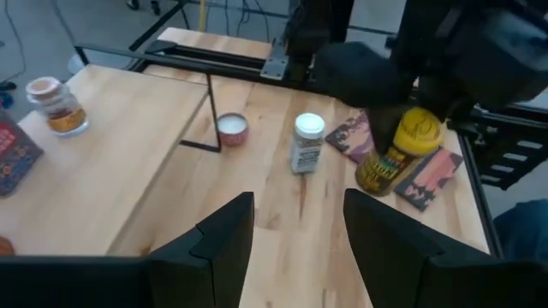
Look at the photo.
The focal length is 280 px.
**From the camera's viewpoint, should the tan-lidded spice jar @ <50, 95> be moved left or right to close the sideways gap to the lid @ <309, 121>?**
Right.

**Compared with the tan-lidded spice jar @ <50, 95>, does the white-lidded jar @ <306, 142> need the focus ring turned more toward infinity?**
Yes.

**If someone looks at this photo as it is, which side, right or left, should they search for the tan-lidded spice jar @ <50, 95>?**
Left.

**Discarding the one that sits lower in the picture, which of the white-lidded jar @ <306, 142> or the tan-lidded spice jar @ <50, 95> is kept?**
The tan-lidded spice jar.

